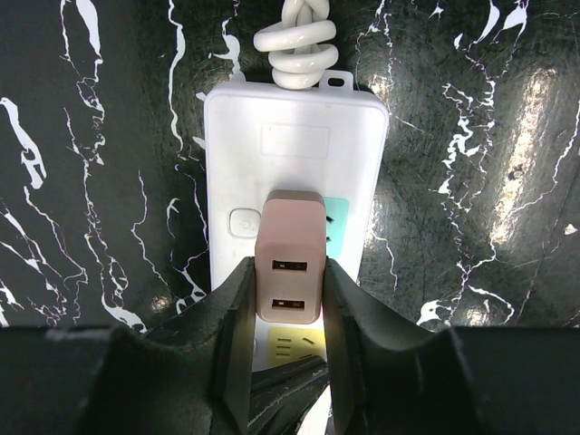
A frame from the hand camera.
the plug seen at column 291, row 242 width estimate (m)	0.026
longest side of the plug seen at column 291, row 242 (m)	0.057
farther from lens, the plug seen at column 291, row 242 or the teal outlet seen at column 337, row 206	teal outlet
